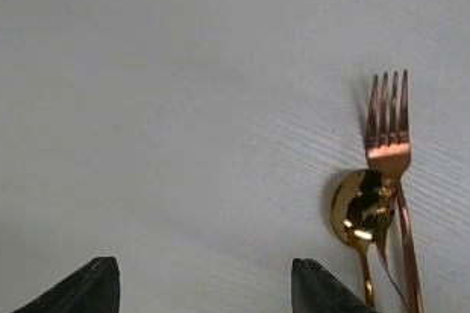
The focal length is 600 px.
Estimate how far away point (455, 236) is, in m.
0.355
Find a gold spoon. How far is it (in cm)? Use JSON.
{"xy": [363, 196], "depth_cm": 33.0}
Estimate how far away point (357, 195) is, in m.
0.330
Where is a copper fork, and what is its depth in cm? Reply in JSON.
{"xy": [387, 132], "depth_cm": 34.4}
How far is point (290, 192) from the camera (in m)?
0.341
